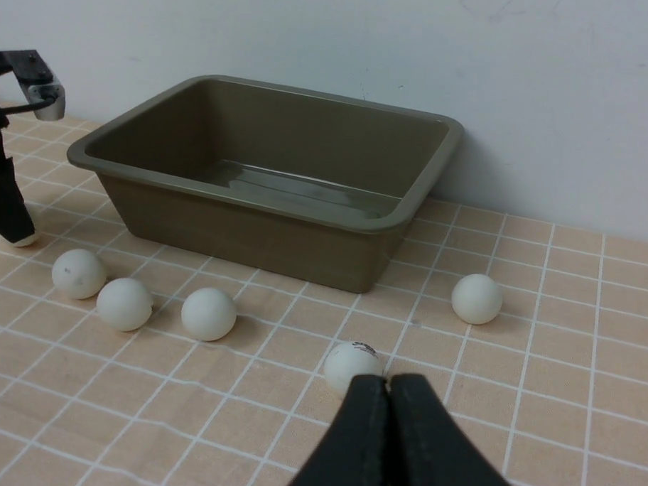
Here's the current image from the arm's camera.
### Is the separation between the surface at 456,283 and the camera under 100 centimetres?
Yes

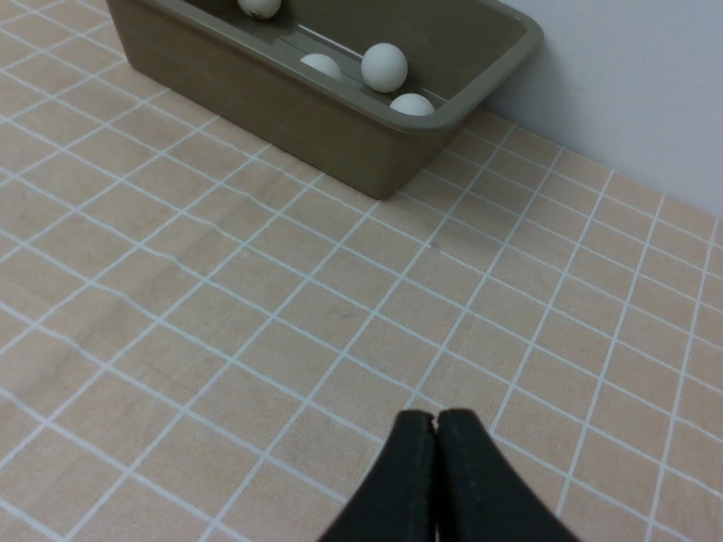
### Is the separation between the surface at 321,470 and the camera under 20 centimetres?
No

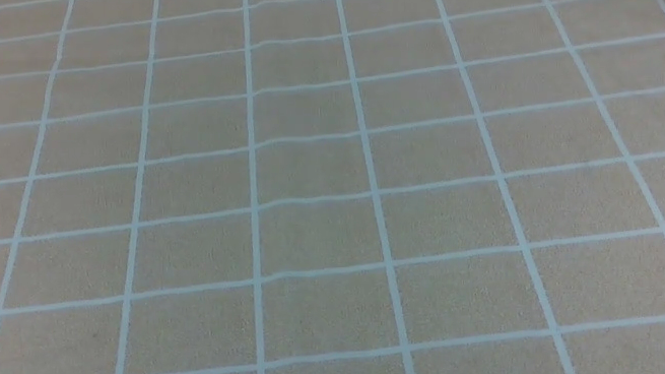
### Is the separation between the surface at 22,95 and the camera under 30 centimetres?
No

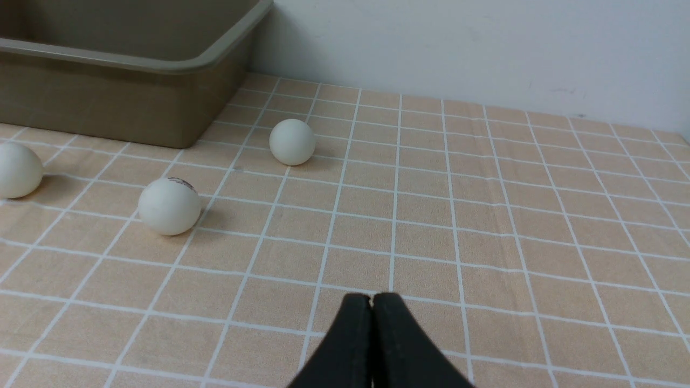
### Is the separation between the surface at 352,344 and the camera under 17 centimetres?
Yes

